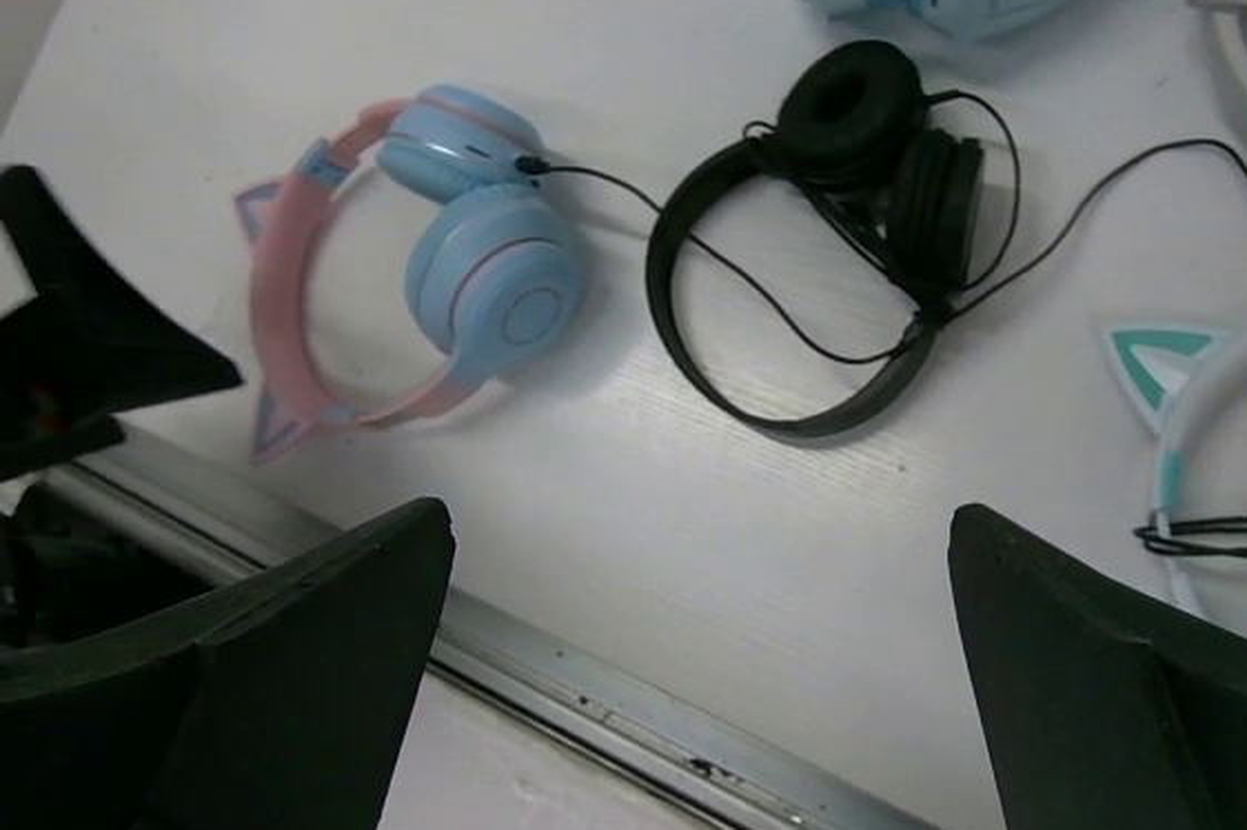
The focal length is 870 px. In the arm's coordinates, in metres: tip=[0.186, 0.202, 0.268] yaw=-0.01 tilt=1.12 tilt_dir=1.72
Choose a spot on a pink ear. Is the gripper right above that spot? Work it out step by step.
Pink ear: at (278, 431)
Spot straight below the gripper: (905, 570)
Gap right in the picture ≈ -0.326 m
Gap up in the picture ≈ 0.075 m
Picture right, in the arm's axes = (cos(yaw), sin(yaw)) = (cos(-0.01), sin(-0.01)) = (1.000, -0.010)
Picture up, in the arm's axes = (-sin(yaw), cos(yaw)) = (0.010, 1.000)
Move = gap right × picture right + gap up × picture up = -0.326 × (1.000, -0.010) + 0.075 × (0.010, 1.000) = (-0.325, 0.078) m
New position = tip + move = (0.186, 0.202) + (-0.325, 0.078) = (-0.139, 0.280) m
Length of the move = √((-0.325)² + 0.078²) = 0.334 m
Lined up (within 0.02 m)? 0.334 ≥ 0.02, so no
